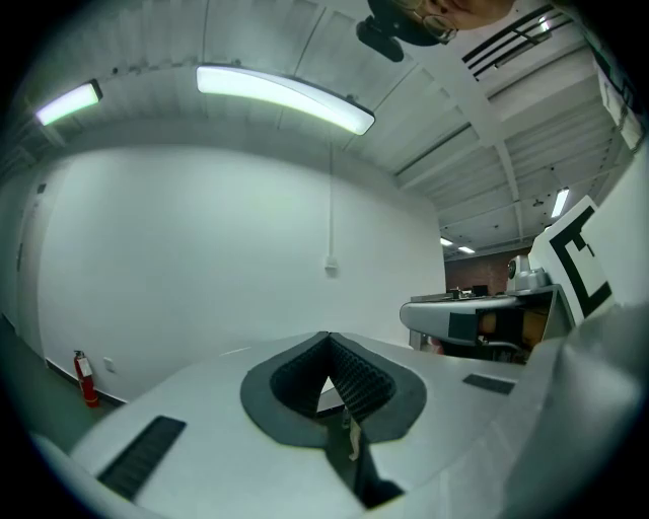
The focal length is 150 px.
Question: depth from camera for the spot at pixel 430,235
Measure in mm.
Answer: 2011mm.

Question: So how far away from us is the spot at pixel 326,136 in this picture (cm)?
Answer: 133.5cm.

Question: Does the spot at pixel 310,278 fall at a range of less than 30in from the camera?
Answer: No.

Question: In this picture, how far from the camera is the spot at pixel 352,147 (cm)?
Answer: 146.6cm.

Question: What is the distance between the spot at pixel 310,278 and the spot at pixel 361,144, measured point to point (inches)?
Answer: 59.0in.

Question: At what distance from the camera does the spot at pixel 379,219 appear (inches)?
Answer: 61.0in.

